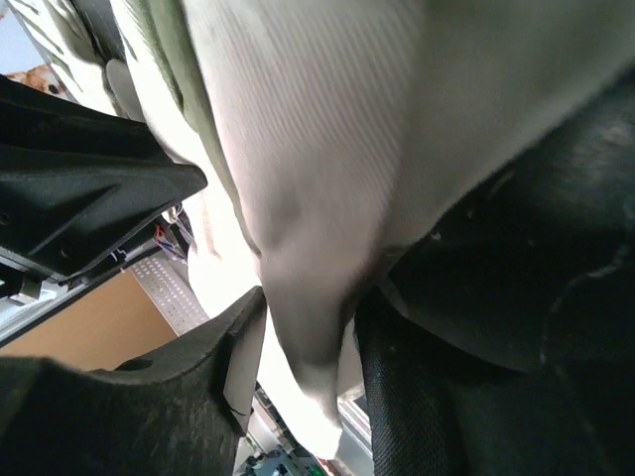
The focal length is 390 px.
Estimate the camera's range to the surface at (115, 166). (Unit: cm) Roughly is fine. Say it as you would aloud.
Sixteen centimetres
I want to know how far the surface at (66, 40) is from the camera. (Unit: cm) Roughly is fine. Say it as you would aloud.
Twenty-five centimetres
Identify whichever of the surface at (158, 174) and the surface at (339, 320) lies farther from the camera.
The surface at (158, 174)
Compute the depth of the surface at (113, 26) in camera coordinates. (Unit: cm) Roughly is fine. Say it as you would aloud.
Twenty-one centimetres
